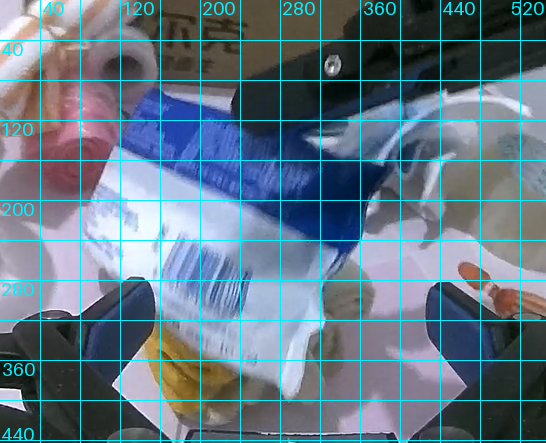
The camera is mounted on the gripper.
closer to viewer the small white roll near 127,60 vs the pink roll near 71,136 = The pink roll.
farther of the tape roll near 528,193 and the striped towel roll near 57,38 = The tape roll.
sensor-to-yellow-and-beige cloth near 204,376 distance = 18 cm.
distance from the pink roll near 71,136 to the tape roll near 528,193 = 26 cm.
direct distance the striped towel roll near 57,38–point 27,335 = 19 cm.
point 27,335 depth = 9 cm.
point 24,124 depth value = 23 cm.
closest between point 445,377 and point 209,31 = Point 445,377.
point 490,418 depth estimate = 7 cm.
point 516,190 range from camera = 30 cm.
